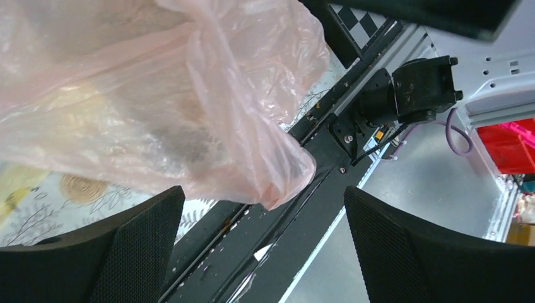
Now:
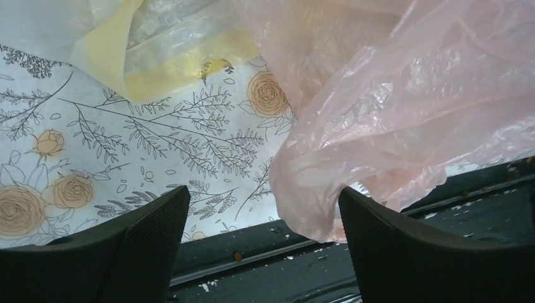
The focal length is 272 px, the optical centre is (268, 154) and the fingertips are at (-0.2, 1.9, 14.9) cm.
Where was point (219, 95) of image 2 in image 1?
[39, 210]
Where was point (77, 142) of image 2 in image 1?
out of view
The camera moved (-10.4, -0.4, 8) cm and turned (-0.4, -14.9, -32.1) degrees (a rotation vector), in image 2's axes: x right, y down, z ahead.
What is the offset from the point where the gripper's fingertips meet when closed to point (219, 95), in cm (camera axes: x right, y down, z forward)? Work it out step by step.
Same point in image 1: (39, 210)
Lens distortion: small
Without the rotation = (39, 210) rotated by (0.4, 14.9, 32.1) degrees = (142, 107)
Shift in x = 142 - 219 = -77 px
Pixels from centre = 142 - 268 = -126 px
Depth = (focal length × move right - pixels from centre × move ahead) / shift = (272 × (-10.4) - (-126) × 8) / (-77) = (-2828.8 - (-1008)) / (-77) = -1820.8 / (-77) = 23.6 cm
Right of the camera = (x - centre x) × depth / focal length = (219 - 268) × 23.6 / 272 = -4.3 cm
Down from the camera = (y - centre y) × depth / focal length = (95 - 154) × 23.6 / 272 = -5.1 cm
Offset = (right, down, depth) - fingertips = (-4.3, -5.1, 23.6) - (-0.2, 1.9, 14.9) = (-4.1, -7.0, 8.7) cm
If I closed now, would that point be between the fingertips? no
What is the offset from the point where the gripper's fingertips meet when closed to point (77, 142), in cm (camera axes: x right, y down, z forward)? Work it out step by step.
Same point in image 1: out of view, so can't triangulate
Depth ≈ 20.5 cm
Right of the camera ≈ -14.6 cm
Down from the camera ≈ -0.9 cm
Offset = (right, down, depth) - fingertips = (-14.6, -0.9, 20.5) - (-0.2, 1.9, 14.9) = (-14.4, -2.8, 5.6) cm
If I closed now, would that point be between the fingertips? no
